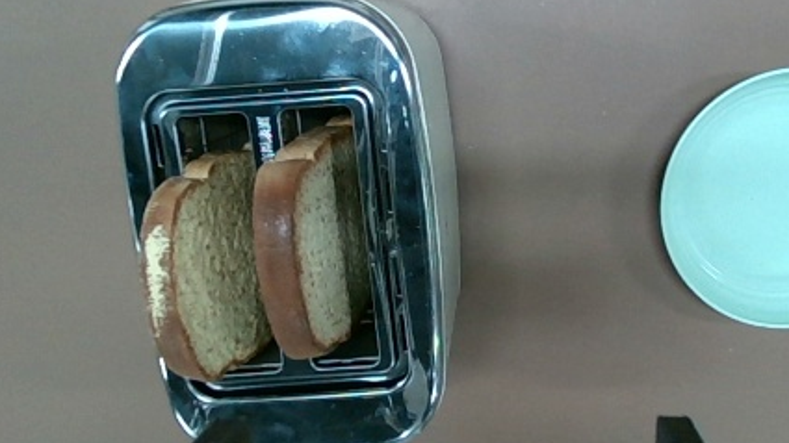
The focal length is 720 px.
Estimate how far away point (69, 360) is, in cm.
57.5
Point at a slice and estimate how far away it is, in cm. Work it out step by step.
Position in the image: (199, 240)
Opposite edges: (192, 161), (213, 379)
Apparent span = √((213 - 192)² + (379 - 161)²) = 219 px
Physical span ≈ 10.7 cm
Distance from the camera = focal length × physical span / apparent span = 720 × 10.7 / 219 = 35.2 cm
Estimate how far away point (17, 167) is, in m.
0.543
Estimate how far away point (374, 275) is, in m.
0.370
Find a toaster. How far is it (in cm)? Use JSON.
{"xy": [244, 67], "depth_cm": 34.5}
